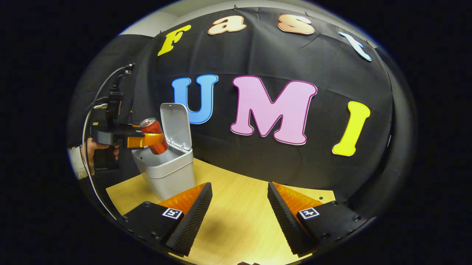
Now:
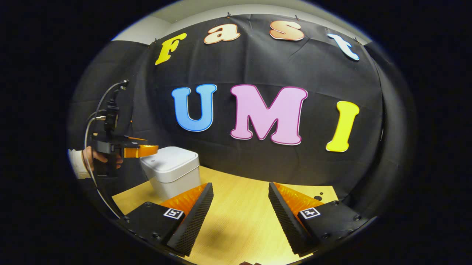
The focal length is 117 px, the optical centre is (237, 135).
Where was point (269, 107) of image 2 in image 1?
[274, 102]
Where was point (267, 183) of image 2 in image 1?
[266, 183]
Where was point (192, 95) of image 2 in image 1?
[192, 86]
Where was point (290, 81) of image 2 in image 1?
[298, 74]
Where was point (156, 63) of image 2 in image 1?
[159, 54]
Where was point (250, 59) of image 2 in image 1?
[255, 49]
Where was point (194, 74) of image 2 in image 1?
[196, 64]
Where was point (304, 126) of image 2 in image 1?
[311, 125]
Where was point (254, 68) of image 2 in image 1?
[260, 59]
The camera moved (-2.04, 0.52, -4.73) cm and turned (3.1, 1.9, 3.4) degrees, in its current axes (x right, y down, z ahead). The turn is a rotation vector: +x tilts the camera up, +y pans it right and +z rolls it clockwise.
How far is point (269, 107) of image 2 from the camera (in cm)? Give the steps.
Same point in image 1: (274, 102)
Lens distortion: too large to triangulate
Depth by eye ≈ 54.0 cm
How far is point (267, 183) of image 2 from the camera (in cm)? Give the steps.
Same point in image 1: (266, 183)
Lens distortion: too large to triangulate
Depth by eye ≈ 71.0 cm
